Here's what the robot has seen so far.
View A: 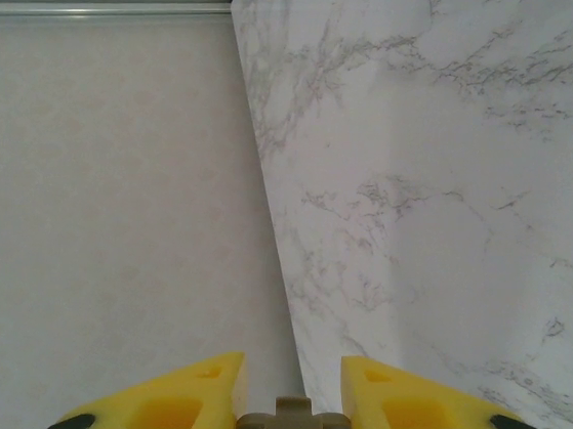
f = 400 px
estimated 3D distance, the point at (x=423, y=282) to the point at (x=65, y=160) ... 54 cm
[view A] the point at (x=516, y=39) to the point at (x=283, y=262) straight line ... 48 cm
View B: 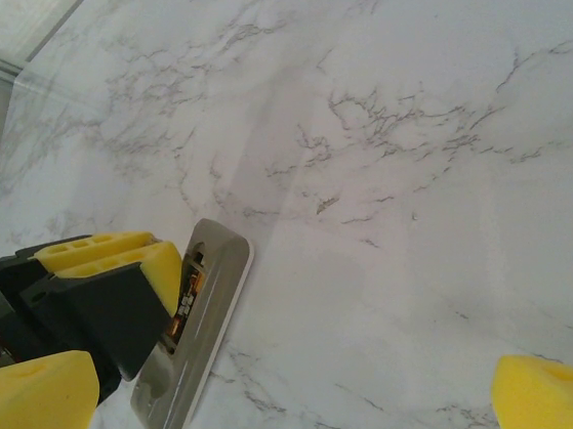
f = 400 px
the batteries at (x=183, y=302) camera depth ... 23 cm
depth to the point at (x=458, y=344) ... 15 cm
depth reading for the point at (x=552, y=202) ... 14 cm
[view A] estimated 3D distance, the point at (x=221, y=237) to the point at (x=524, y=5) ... 54 cm
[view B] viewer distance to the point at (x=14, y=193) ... 59 cm
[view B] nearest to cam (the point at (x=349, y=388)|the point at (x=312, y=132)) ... the point at (x=349, y=388)
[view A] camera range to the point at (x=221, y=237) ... 67 cm
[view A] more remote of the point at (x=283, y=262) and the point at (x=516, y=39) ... the point at (x=283, y=262)
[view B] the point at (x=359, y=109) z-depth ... 21 cm
